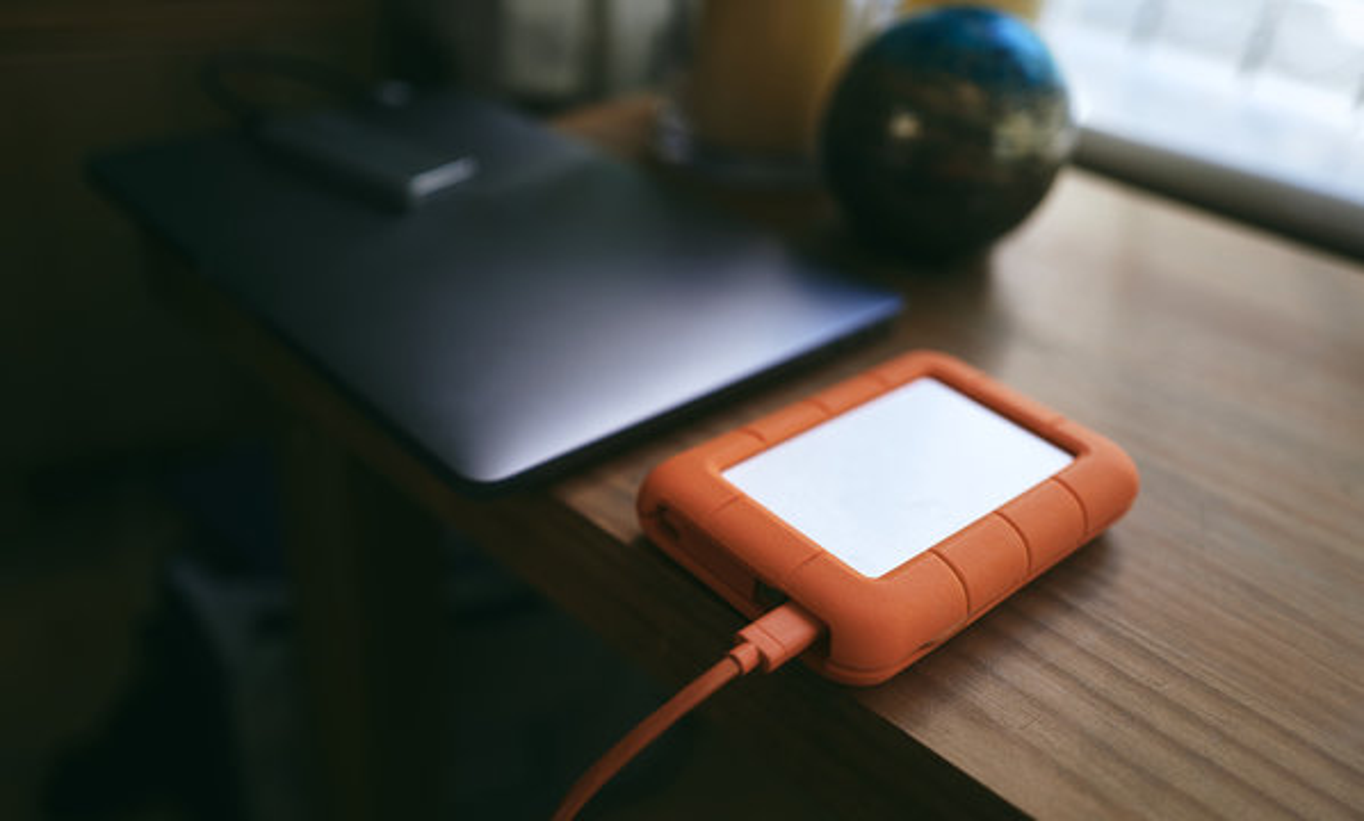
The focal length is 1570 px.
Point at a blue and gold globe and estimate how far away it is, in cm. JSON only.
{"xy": [947, 131], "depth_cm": 59.9}
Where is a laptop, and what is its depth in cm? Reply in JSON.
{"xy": [496, 286], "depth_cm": 57.6}
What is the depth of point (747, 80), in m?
0.699
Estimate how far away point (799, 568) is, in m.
0.438
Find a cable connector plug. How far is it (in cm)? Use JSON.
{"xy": [778, 637], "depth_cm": 42.6}
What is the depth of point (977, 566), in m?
0.447
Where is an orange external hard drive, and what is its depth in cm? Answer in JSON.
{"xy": [886, 507], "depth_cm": 46.9}
